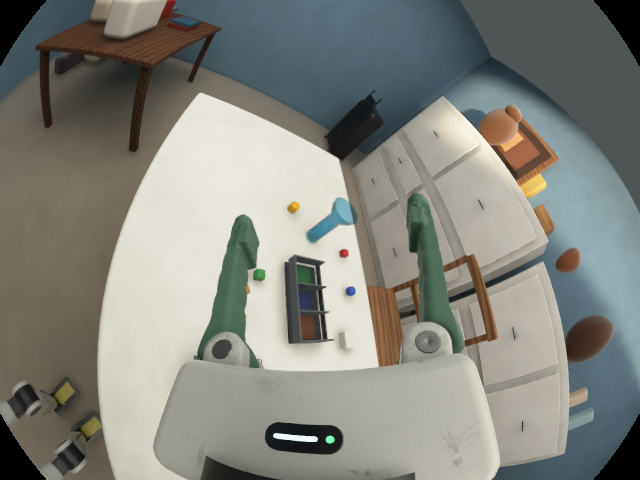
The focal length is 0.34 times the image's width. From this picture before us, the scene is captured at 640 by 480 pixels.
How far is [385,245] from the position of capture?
2.220 m

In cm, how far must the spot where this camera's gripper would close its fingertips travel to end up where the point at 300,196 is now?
68.2

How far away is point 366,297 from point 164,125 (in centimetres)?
196.4

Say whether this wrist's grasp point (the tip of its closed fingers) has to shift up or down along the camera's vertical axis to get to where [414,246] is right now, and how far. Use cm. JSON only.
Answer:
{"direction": "down", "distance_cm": 2.1}

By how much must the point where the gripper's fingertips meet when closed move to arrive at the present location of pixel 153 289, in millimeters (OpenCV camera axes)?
(-374, 125, 201)

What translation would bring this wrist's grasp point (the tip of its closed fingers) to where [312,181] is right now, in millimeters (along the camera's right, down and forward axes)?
(-40, -239, 758)

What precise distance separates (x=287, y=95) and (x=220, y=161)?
8.723 feet

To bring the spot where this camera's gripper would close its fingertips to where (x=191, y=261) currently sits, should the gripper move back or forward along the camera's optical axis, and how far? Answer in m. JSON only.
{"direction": "forward", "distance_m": 0.291}

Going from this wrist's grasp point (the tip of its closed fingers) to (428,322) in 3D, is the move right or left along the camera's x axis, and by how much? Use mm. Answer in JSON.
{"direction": "right", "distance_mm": 32}

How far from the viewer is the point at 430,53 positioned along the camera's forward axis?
78.96 inches

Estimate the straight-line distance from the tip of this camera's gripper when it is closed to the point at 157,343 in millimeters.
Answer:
445

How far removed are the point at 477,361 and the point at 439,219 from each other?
1.295 m

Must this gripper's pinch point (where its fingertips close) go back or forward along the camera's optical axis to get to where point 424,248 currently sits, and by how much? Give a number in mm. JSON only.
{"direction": "back", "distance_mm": 65}

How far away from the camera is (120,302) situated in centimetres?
31.2

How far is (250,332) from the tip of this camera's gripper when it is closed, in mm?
431

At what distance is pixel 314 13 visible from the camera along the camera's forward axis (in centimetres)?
159.1

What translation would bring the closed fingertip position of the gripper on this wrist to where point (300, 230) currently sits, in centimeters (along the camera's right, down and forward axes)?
(-7.5, -1.6, 57.7)

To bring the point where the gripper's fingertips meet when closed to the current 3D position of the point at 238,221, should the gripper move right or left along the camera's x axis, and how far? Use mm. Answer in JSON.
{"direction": "left", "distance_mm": 72}

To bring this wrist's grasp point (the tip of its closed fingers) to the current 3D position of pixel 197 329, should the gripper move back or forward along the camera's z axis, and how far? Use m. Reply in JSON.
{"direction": "forward", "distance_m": 0.231}

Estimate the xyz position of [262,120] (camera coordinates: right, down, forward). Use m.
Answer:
(-0.274, -0.570, 0.915)
